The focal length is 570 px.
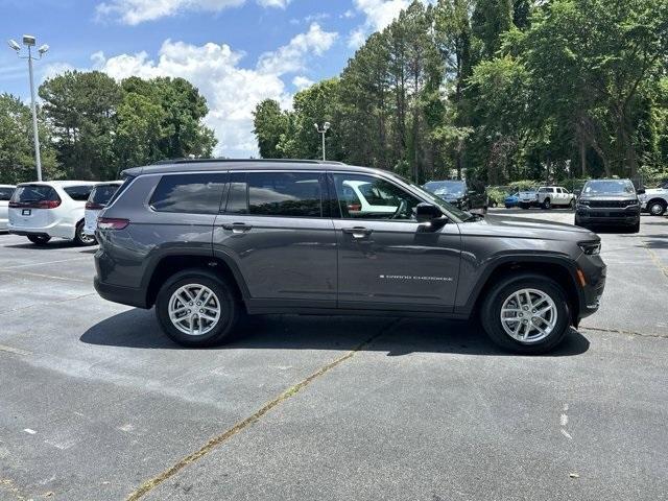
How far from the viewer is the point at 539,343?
17.1ft

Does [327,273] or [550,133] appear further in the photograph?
[550,133]

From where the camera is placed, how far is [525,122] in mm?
34188

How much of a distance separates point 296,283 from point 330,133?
54.5 meters

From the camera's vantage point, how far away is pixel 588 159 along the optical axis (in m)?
49.4

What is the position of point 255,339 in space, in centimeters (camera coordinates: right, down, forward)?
(-81, 91, 581)

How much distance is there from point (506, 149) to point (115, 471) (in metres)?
49.6

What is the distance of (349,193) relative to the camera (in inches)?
214

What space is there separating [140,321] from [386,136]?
48634mm

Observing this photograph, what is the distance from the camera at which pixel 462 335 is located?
19.3 feet

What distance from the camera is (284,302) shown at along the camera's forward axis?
5.50 meters

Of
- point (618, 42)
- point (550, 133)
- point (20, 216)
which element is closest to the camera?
point (20, 216)

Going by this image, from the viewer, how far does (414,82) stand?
48.0 m

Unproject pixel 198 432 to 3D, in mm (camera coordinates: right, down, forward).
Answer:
(-881, 1188, 3697)

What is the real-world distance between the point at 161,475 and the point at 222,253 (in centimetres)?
259

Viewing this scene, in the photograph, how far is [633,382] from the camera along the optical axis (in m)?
4.51

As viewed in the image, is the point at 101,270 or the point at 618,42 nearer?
the point at 101,270

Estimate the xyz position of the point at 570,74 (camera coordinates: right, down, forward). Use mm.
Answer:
(12332, -9175, 29578)

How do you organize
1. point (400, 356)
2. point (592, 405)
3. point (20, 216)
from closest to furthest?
point (592, 405), point (400, 356), point (20, 216)

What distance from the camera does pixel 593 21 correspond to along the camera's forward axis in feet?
96.3

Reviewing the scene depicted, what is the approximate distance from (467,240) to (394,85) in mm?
45817

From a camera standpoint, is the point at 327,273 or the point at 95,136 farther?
the point at 95,136

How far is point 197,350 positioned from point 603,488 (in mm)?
3727
